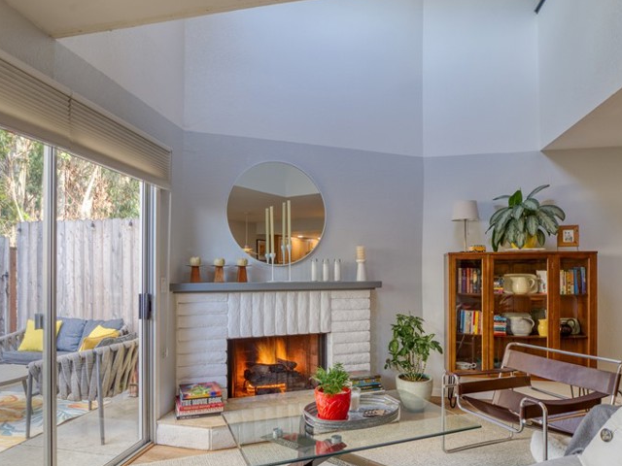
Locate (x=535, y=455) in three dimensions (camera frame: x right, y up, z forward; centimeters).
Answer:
(117, -116, 212)

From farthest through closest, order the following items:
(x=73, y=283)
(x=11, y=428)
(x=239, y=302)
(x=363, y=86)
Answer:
(x=363, y=86)
(x=239, y=302)
(x=73, y=283)
(x=11, y=428)

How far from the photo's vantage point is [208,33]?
3731 mm

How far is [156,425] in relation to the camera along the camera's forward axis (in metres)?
3.01

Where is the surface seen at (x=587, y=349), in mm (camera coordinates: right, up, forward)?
(2348, -994, 3503)

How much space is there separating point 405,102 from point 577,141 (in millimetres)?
1564

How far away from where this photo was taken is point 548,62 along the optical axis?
3771mm

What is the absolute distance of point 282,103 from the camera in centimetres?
392

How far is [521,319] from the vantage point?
3627 millimetres

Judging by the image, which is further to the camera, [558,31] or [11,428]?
[558,31]

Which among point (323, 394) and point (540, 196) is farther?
point (540, 196)

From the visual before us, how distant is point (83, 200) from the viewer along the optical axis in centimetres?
256

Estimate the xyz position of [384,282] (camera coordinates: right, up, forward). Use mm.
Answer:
(694, -474, 4013)

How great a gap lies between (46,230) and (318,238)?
7.04 ft

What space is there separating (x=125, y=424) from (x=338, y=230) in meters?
2.23

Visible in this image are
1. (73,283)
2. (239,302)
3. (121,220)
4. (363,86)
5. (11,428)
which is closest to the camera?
(11,428)

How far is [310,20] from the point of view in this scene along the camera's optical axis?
13.4 ft

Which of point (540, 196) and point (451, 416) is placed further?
point (540, 196)

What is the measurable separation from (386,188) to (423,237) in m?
0.59

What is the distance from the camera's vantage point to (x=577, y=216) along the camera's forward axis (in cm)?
383

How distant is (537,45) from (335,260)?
271 centimetres

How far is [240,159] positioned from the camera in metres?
3.73

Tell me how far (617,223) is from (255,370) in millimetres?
3453
